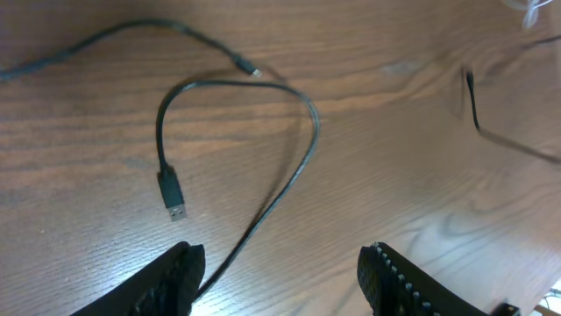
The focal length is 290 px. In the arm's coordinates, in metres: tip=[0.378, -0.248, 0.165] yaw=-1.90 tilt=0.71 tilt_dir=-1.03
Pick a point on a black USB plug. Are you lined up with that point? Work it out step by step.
Black USB plug: at (168, 181)
Going straight down, the gripper lands at: (183, 207)
Error right in the image ≈ -0.014 m
Error up in the image ≈ 0.023 m
Image right, in the arm's axes = (cos(yaw), sin(yaw)) = (cos(-1.90), sin(-1.90)) = (-0.323, -0.946)
Image up, in the arm's axes = (-sin(yaw), cos(yaw)) = (0.946, -0.323)
Move = error right * image right + error up * image up = -0.014 * (-0.323, -0.946) + 0.023 * (0.946, -0.323) = (0.026, 0.006) m
Goal = tip + move = (0.378, -0.248) + (0.026, 0.006) = (0.404, -0.242) m
Length of the move = sqrt(0.026^2 + 0.006^2) = 0.027 m
Lined up (within 0.02 m)? 0.027 >= 0.02, so no
